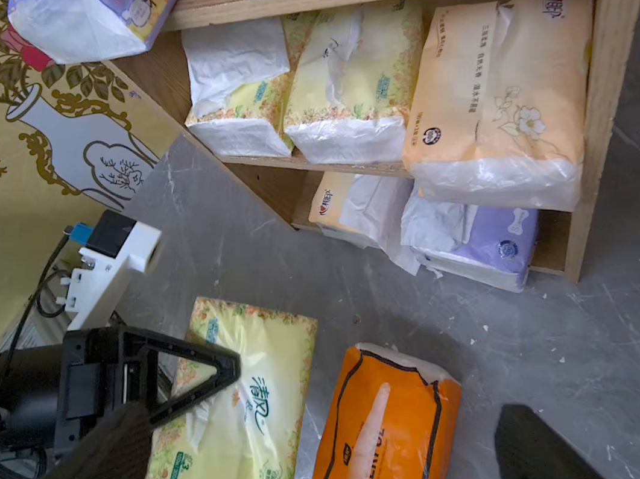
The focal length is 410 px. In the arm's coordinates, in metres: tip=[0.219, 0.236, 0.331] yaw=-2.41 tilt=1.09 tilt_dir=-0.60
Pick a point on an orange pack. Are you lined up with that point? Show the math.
Orange pack: pixel (389, 434)
Where the gripper would land, going straight down: (474, 463)
Error right in the picture: about -0.055 m
Error up in the picture: about 0.018 m
Picture right, in the arm's axes = (cos(yaw), sin(yaw)) = (cos(-2.41), sin(-2.41)) = (-0.744, -0.668)
Picture up, in the arm's axes = (-sin(yaw), cos(yaw)) = (0.668, -0.744)
Move = error right * picture right + error up * picture up = -0.055 * (-0.744, -0.668) + 0.018 * (0.668, -0.744) = (0.053, 0.023) m
Target = tip + move = (0.219, 0.236) + (0.053, 0.023) = (0.272, 0.259) m
Length of the move = sqrt(0.053^2 + 0.023^2) = 0.058 m
Lined up (within 0.02 m)? 0.058 >= 0.02, so no
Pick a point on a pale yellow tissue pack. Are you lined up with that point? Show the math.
Pale yellow tissue pack: pixel (224, 453)
Where the gripper would land, going straight down: (474, 463)
Error right in the picture: about -0.141 m
Error up in the picture: about 0.002 m
Picture right, in the arm's axes = (cos(yaw), sin(yaw)) = (cos(-2.41), sin(-2.41)) = (-0.744, -0.668)
Picture up, in the arm's axes = (-sin(yaw), cos(yaw)) = (0.668, -0.744)
Move = error right * picture right + error up * picture up = -0.141 * (-0.744, -0.668) + 0.002 * (0.668, -0.744) = (0.106, 0.093) m
Target = tip + move = (0.219, 0.236) + (0.106, 0.093) = (0.325, 0.329) m
Length of the move = sqrt(0.106^2 + 0.093^2) = 0.141 m
Lined up (within 0.02 m)? 0.141 >= 0.02, so no
